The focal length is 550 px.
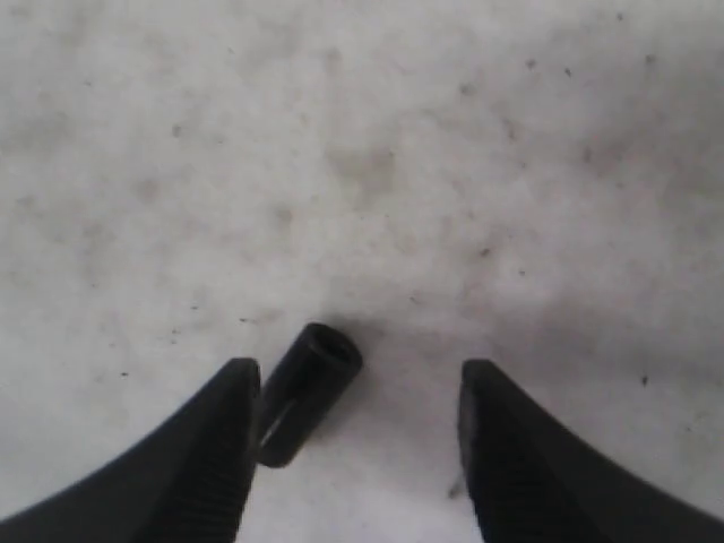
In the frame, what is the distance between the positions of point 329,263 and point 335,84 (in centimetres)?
4.6

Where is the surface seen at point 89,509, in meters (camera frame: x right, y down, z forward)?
(-0.031, 0.030, 0.065)

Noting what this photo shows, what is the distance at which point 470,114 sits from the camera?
0.133 m

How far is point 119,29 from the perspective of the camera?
15.3cm

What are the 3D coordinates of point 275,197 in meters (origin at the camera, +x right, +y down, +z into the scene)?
(-0.023, -0.013, 0.147)

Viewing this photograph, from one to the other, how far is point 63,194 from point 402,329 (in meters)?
0.106

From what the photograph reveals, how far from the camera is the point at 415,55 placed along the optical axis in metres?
0.134

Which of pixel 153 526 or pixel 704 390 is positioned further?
pixel 704 390

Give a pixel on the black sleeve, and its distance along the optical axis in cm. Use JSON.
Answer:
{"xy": [308, 390], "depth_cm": 13.6}

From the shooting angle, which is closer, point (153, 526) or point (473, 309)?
point (153, 526)

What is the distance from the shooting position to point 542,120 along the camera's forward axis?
12.9 centimetres

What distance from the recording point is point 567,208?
0.130 meters

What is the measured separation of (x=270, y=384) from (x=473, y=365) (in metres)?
0.055

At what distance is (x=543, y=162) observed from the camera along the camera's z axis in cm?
13.0

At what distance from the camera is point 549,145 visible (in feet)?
0.424

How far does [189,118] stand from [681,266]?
5.01 inches

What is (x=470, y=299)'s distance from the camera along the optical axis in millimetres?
138

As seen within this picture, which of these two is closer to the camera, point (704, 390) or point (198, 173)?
point (704, 390)
